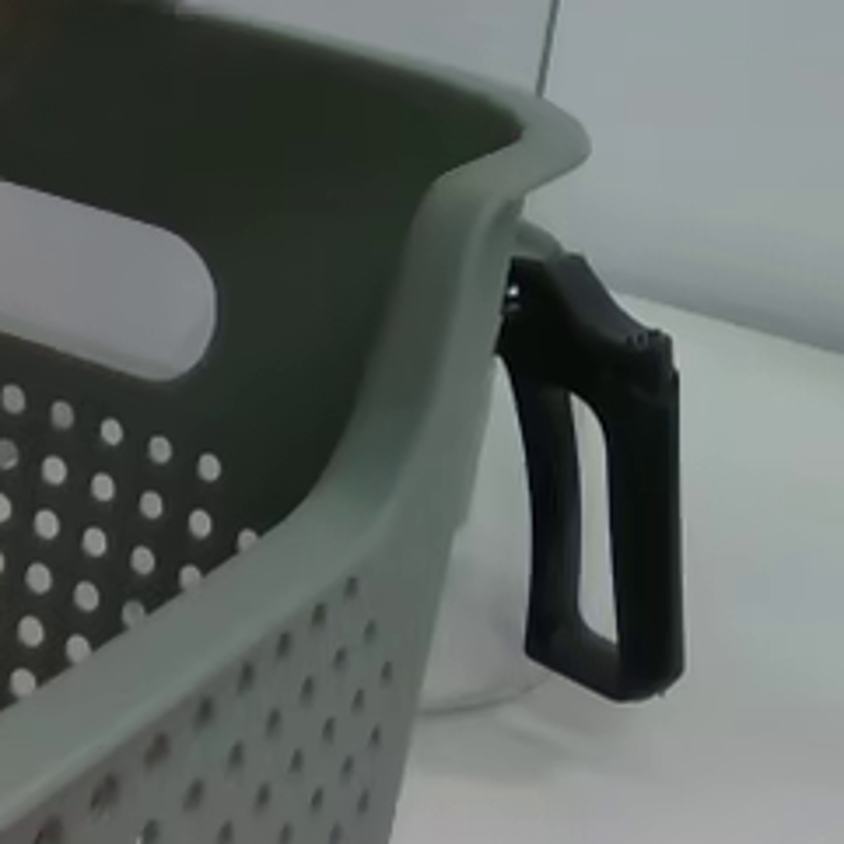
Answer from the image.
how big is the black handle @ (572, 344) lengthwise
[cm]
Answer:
10.4 centimeters
